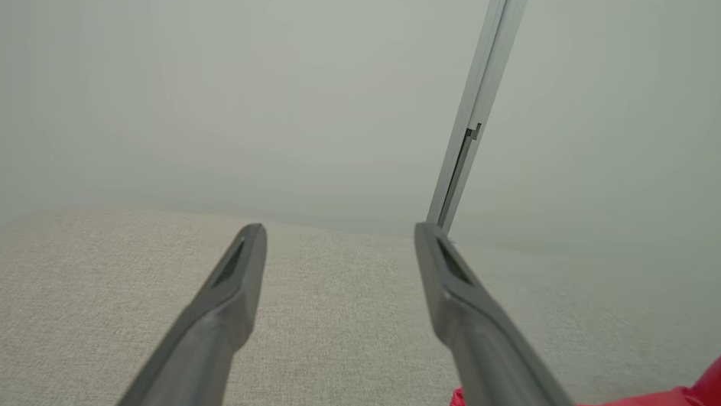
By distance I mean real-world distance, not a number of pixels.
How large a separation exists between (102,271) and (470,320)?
0.379 meters

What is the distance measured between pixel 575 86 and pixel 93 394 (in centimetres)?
86.9

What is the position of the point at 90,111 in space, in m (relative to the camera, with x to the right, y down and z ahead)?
(-0.479, -0.162, 0.635)

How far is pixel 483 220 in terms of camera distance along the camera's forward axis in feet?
2.829

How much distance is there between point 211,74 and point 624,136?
0.849 metres

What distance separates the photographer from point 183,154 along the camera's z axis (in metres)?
0.692

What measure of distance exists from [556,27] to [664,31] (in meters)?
0.226

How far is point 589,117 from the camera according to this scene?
0.782 m

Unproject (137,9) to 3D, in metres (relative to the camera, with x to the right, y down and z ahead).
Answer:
(-0.366, -0.317, 0.578)

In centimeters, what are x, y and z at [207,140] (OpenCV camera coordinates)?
(-28.5, -11.7, 68.7)

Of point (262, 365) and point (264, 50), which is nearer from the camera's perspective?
point (262, 365)

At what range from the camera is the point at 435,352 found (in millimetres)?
315

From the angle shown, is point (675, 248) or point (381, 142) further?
point (675, 248)

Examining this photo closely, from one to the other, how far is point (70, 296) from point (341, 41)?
542 mm

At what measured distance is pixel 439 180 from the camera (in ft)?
2.611

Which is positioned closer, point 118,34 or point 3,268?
point 3,268

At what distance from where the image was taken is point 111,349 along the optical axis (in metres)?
0.265

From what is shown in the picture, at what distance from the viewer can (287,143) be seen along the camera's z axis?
711mm

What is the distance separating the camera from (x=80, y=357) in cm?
25.4

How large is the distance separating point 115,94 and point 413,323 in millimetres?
632

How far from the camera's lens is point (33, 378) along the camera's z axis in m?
0.234

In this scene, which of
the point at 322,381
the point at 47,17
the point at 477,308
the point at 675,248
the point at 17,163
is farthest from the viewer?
the point at 675,248

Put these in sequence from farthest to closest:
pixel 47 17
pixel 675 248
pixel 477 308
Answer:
pixel 675 248 → pixel 47 17 → pixel 477 308
